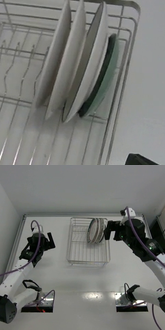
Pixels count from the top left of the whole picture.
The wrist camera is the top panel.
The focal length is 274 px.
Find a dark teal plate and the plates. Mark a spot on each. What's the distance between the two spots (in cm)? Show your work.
Dark teal plate: at (108, 75), depth ≈ 40.0 cm
Plates: at (73, 62), depth ≈ 38.1 cm
Difference across the image ≈ 5.5 cm
Depth difference = 40.0 - 38.1 = 1.9 cm
Straight-line distance = √(difference across the image² + depth difference²) = √(5.5² + 1.9²) = 5.8 cm
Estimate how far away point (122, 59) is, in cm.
55.0
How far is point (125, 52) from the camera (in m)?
0.550
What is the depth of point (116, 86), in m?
0.522
